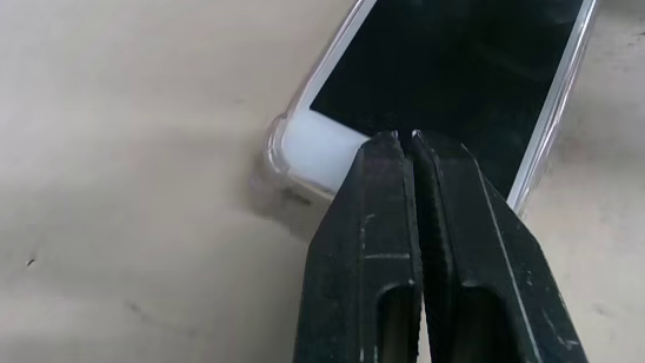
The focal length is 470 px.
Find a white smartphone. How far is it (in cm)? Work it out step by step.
Location: (460, 44)
Endpoints: (352, 10), (568, 93)
Size in pixels = √((568 - 352)² + (93 - 10)²) = 231 px
Actual size ≈ 6.0 cm
Depth = focal length · actual size / size in pixels = 470 · 6.0 / 231 = 12.2 cm
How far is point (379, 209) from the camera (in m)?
0.069
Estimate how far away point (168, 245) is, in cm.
10.2
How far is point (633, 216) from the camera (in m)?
0.113
